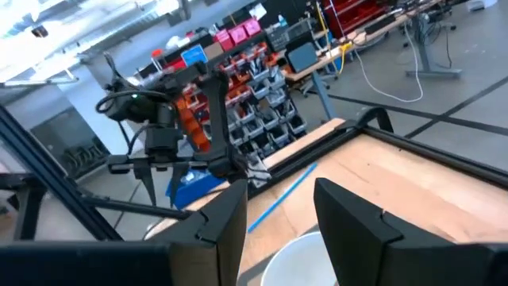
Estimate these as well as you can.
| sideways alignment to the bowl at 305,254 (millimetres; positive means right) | +66 |
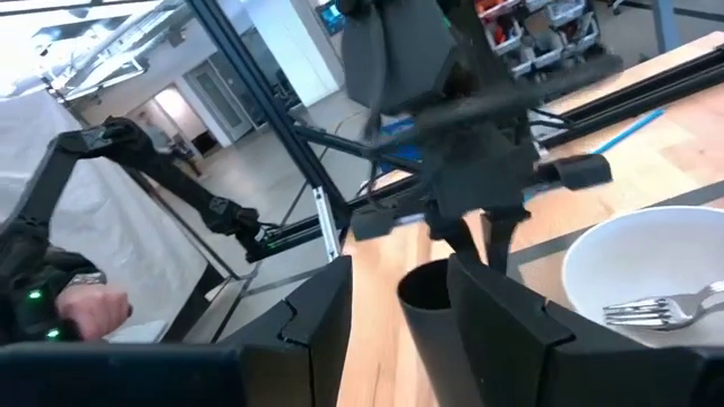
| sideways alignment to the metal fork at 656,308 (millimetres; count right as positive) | +239 |
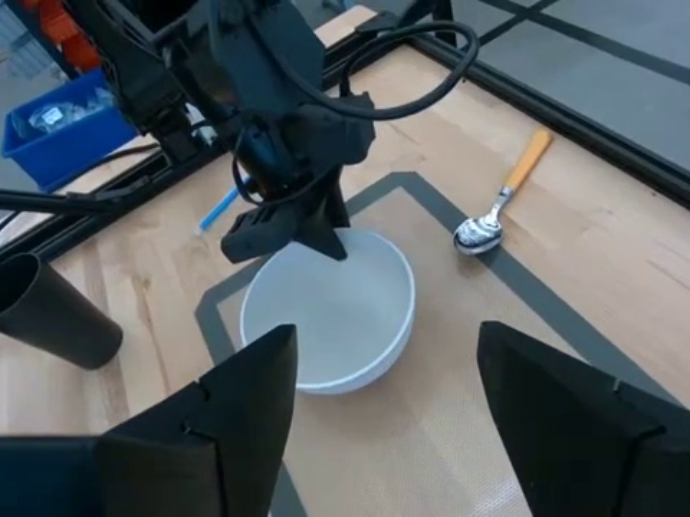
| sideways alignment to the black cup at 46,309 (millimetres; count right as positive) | -286 |
